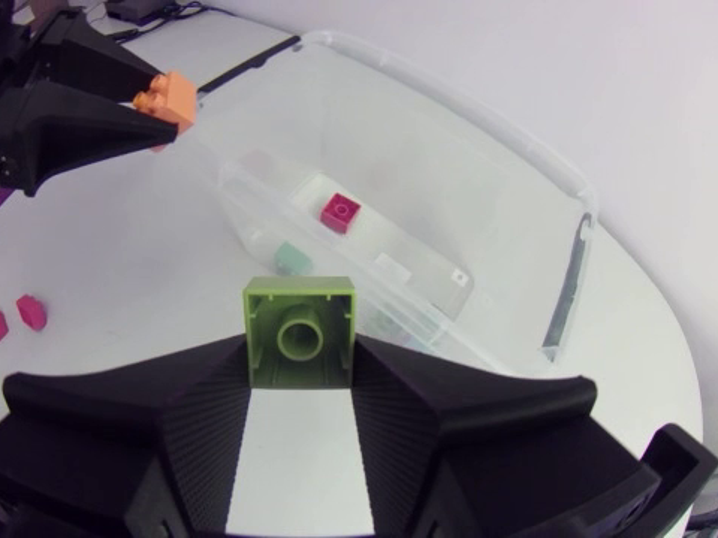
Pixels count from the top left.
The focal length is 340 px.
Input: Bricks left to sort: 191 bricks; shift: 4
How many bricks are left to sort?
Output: 191 bricks
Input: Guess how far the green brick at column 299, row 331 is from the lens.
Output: roughly 9.5 cm
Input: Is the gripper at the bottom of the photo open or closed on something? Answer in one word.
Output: Closed
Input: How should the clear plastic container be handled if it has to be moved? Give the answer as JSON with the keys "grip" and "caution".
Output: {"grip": "hold it gently by the rim", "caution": "keep it level so nothing inside spills out"}
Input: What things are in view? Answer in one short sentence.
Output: There are toy bricks in several colours, a clear plastic box, a white table and two black grippers.
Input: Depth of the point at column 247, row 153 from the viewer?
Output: roughly 27.1 cm
